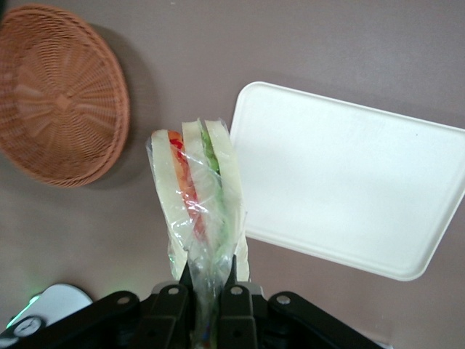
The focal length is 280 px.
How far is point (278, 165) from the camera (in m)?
0.479
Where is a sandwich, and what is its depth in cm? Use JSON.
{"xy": [195, 190], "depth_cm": 15.1}
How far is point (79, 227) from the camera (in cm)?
59.2
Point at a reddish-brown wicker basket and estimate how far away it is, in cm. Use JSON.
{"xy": [57, 94], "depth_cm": 50.6}
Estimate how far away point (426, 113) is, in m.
0.420
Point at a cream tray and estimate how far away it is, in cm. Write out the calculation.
Location: (348, 181)
Opposite edges: (324, 259), (360, 105)
Size in the image = sqrt((360 - 324)**2 + (259 - 105)**2) = 158 px
Physical size ~ 27.1 cm
Depth = focal length * physical size / size in the image = 280 * 27.1 / 158 = 48.0 cm
